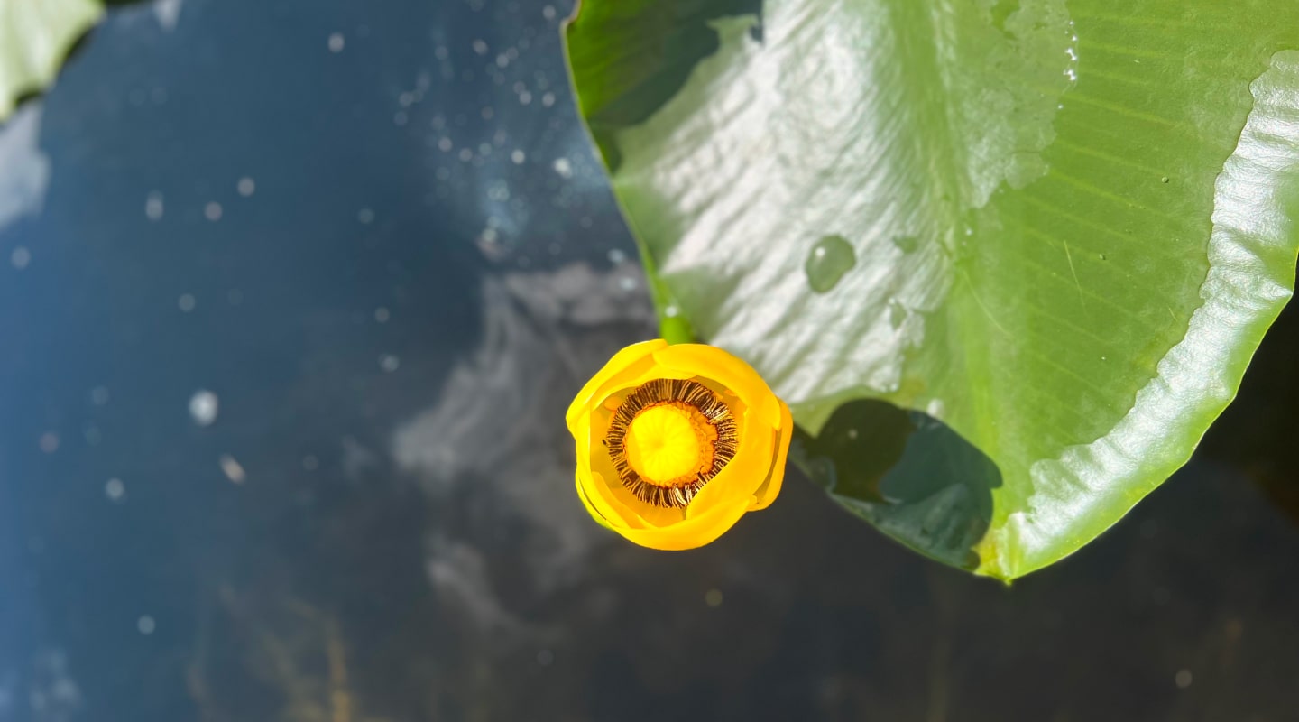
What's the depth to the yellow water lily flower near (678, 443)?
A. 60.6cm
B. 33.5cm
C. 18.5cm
C. 18.5cm
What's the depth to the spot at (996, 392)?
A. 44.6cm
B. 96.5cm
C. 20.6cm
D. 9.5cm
C. 20.6cm
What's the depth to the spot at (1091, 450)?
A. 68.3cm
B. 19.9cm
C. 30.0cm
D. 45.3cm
B. 19.9cm
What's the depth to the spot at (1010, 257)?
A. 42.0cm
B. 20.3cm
B. 20.3cm
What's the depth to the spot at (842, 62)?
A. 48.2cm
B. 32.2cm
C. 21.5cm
C. 21.5cm
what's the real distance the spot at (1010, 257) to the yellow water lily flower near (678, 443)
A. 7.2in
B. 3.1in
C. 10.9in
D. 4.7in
B. 3.1in
